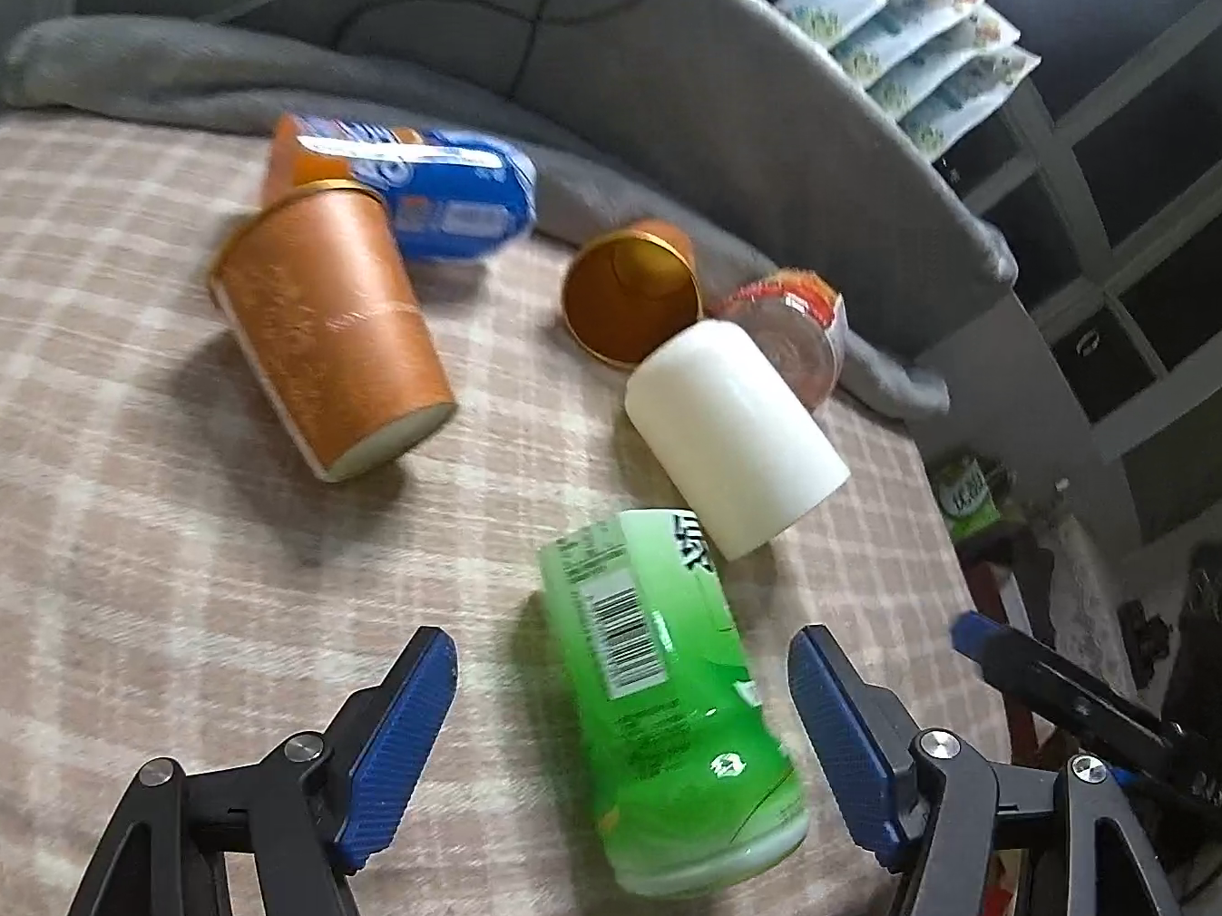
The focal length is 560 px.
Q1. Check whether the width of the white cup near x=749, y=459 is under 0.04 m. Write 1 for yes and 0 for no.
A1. 0

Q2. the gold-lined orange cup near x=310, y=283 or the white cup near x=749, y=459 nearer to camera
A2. The gold-lined orange cup

